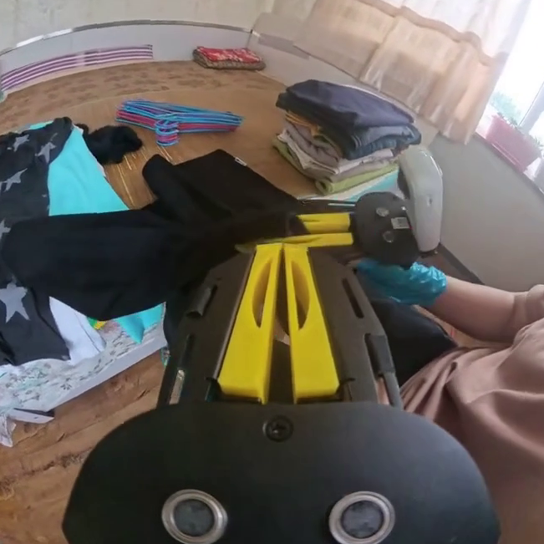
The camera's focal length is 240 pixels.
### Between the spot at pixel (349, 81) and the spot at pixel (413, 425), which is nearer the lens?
the spot at pixel (413, 425)

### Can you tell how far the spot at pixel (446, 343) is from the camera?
approx. 0.400 metres

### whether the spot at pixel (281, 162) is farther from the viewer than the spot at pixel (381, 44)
no

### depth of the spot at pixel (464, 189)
approx. 1.440 metres

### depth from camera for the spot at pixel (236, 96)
approx. 1.313 metres

